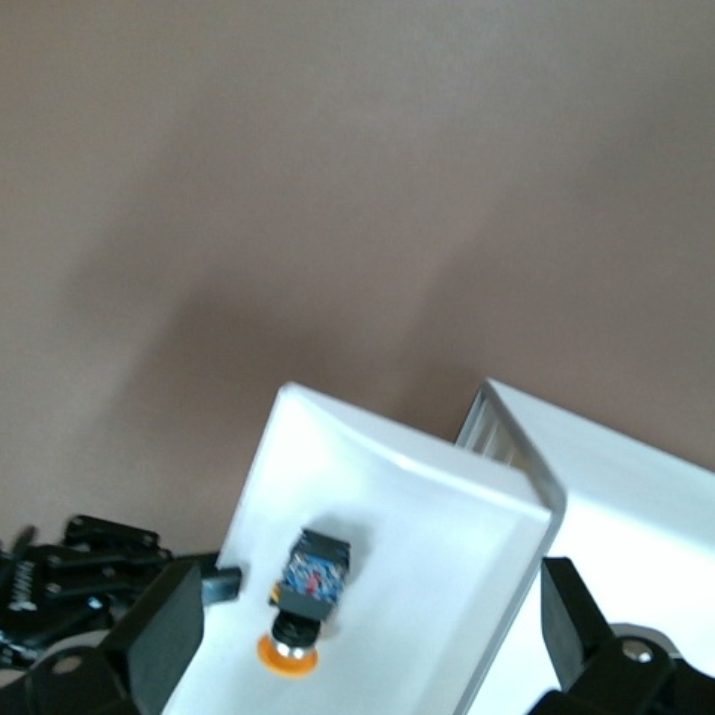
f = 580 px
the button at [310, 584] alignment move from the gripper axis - 5 centimetres left; 9 centimetres down
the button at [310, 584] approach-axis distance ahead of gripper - 16 centimetres
